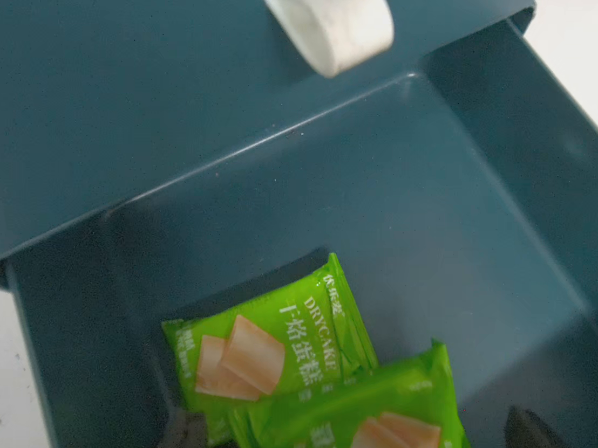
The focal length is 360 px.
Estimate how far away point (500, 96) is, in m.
0.173
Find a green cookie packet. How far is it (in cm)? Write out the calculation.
Pixel: (283, 343)
Edge pixels: (181, 387), (359, 314)
Size in pixels = sqrt((359 - 181)^2 + (387 - 314)^2) = 192 px
Real size: about 7.9 cm
Depth = focal length * real size / size in pixels = 360 * 7.9 / 192 = 14.8 cm
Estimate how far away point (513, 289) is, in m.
0.170
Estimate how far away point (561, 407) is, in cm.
15.3
